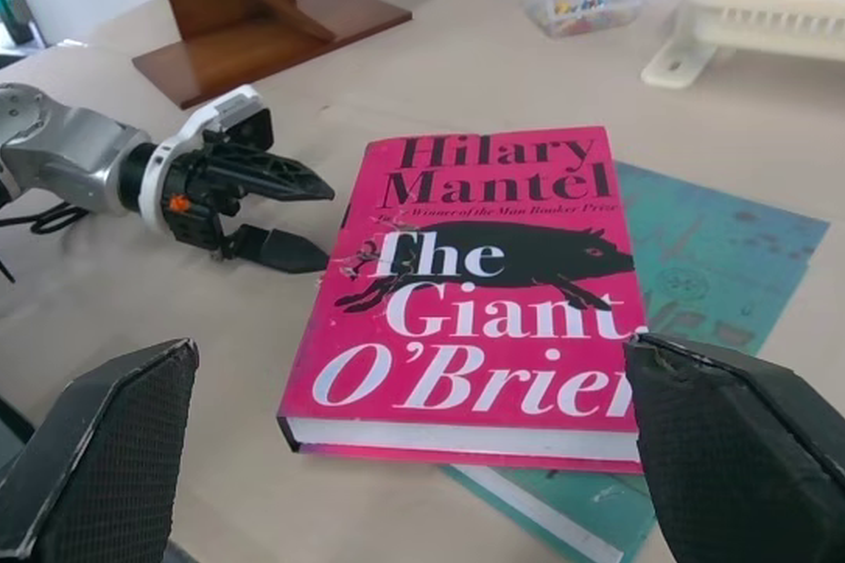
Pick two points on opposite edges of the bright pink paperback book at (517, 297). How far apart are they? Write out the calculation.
Physical size ~ 15.1 cm
Edges: (319, 293), (639, 300)
Size in the image = sqrt((639 - 319)**2 + (300 - 293)**2) = 320 px
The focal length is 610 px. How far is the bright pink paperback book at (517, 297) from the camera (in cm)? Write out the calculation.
Depth = focal length * physical size / size in the image = 610 * 15.1 / 320 = 28.8 cm
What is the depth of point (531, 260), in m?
0.301
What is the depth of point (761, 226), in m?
0.334
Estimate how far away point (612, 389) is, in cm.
23.9
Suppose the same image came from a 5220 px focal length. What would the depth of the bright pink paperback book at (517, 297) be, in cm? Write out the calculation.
Depth = focal length * physical size / size in the image = 5220 * 15.1 / 320 = 246.3 cm
